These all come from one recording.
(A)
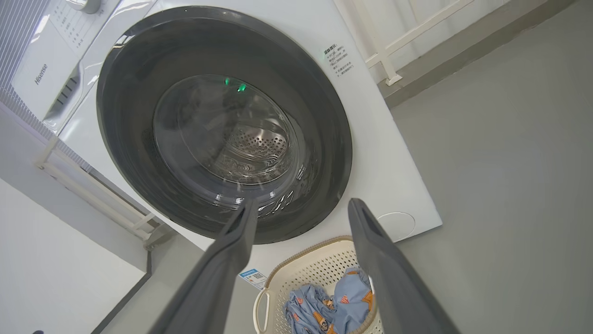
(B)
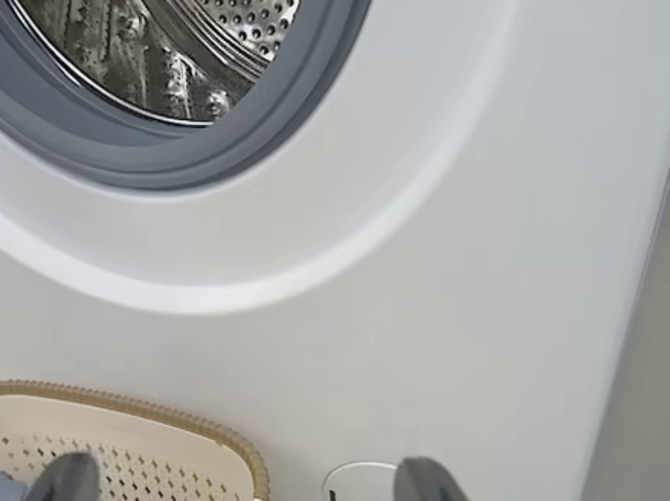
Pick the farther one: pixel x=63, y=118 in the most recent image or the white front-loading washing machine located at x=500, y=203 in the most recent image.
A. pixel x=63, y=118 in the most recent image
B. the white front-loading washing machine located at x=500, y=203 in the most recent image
A

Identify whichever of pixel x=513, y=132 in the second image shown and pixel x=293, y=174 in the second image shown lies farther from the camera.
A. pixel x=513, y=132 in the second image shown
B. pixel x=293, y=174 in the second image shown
B

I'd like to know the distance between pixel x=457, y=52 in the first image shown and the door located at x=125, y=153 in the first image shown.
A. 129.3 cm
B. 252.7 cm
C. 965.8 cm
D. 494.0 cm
A

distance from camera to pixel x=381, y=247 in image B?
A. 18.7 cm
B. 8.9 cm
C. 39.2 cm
C

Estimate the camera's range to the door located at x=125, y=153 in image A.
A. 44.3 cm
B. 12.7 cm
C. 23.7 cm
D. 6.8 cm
A

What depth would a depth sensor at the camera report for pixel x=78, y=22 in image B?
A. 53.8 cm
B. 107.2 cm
A

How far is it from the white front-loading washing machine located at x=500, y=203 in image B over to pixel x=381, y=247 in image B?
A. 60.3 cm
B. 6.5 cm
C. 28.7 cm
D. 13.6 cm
B

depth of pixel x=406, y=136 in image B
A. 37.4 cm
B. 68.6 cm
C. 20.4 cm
A

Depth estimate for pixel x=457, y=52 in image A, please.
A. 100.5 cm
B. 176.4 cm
A

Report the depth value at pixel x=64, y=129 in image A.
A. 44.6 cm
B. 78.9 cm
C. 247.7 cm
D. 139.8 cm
A

